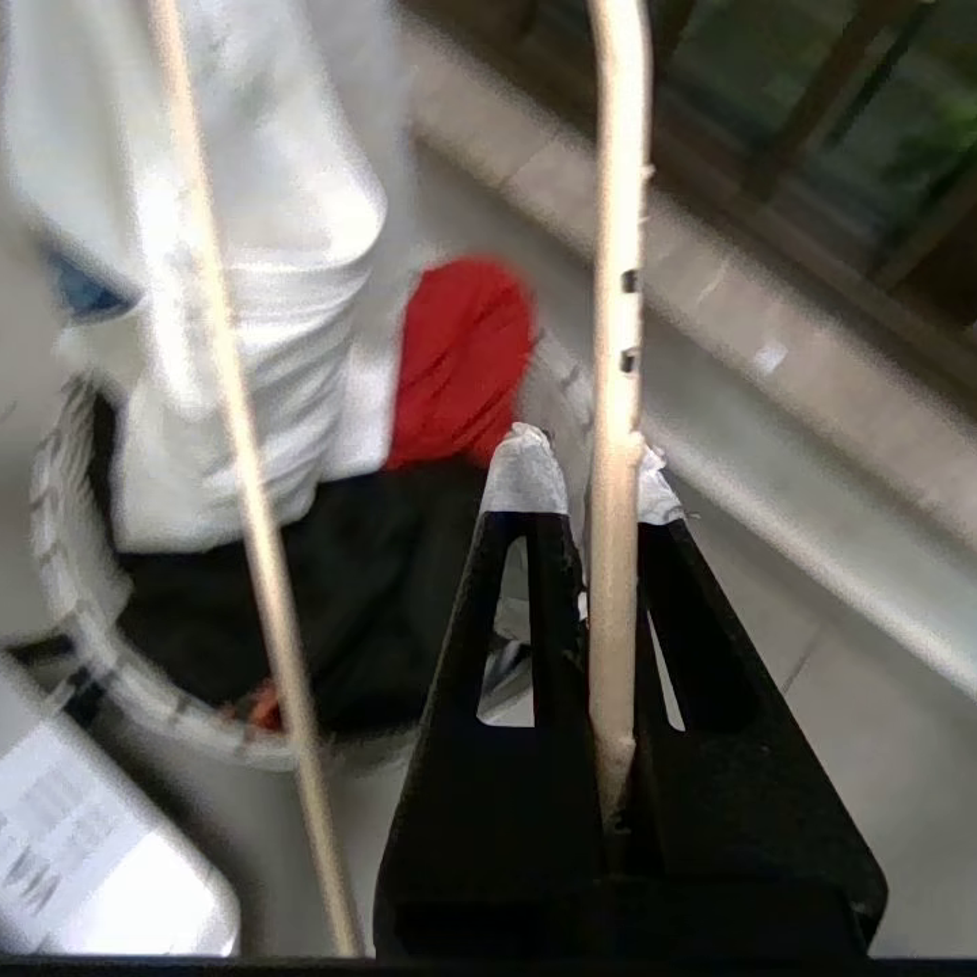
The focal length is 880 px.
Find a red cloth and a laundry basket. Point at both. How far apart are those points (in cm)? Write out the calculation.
Red cloth: at (468, 314), depth ~ 58.3 cm
Laundry basket: at (88, 585), depth ~ 54.4 cm
Gap in the image plane ~ 29.3 cm
Depth gap = 58.3 - 54.4 = 3.9 cm
Straight-line distance = sqrt(gap in the image plane**2 + depth gap**2) = sqrt(29.3**2 + 3.9**2) = 29.6 cm
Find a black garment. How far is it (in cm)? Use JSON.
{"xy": [377, 547], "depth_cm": 57.6}
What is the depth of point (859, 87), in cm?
65.4
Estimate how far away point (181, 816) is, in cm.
76.1
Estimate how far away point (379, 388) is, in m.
0.556
